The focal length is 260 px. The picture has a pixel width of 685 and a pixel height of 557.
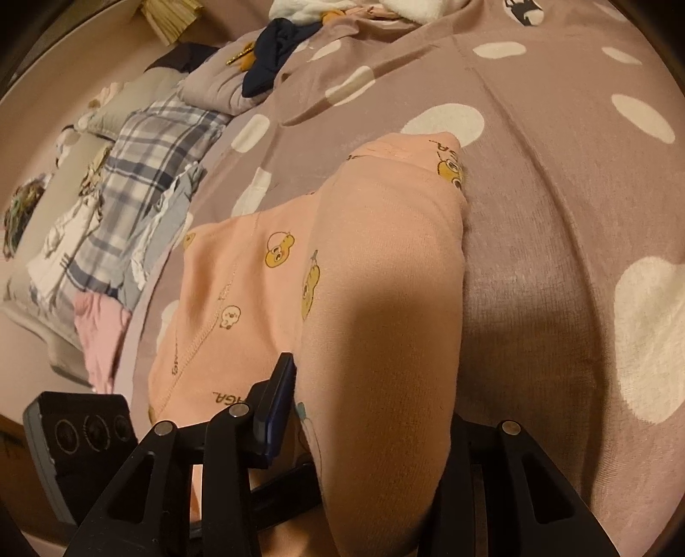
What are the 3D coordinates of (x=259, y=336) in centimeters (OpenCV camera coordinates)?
(-4.1, 2.1, 12.7)

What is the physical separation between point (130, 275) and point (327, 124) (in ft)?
1.436

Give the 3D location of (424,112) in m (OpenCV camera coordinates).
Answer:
(0.064, -0.140, 0.161)

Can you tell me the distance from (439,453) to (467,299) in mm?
57

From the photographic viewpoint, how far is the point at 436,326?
7.3cm

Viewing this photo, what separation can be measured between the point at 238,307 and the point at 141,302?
0.329 metres

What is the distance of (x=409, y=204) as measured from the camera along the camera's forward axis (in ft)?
0.296

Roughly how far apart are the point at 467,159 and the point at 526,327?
0.317ft

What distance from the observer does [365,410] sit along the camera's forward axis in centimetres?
6.3

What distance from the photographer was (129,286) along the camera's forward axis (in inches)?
14.61

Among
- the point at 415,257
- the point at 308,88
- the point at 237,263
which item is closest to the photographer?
the point at 415,257

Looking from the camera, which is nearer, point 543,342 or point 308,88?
point 543,342

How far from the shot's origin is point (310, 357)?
0.255 ft

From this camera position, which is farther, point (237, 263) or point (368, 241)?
point (237, 263)

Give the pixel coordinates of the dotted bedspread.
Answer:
(557, 180)

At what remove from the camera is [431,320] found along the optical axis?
73 mm

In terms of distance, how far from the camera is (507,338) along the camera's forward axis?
0.078 metres

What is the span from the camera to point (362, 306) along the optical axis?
2.90 inches
